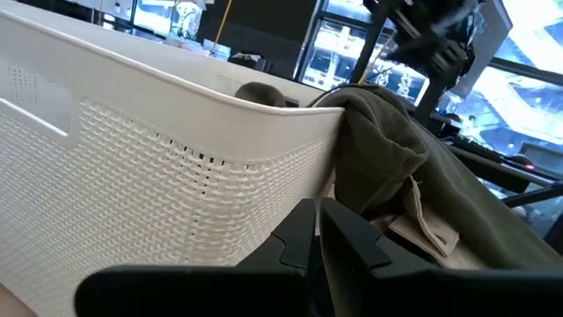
The distance from the surface at column 6, row 143 to the surface at column 522, row 122 is 430.9 cm.
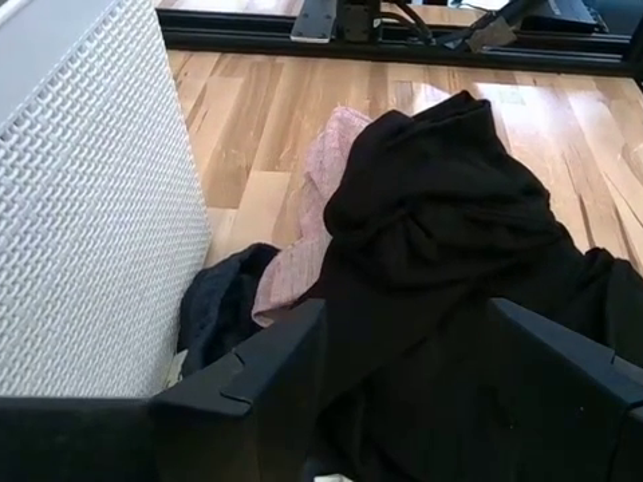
The distance from the surface at column 83, row 109 to the surface at column 82, row 307 is 8.4 cm.
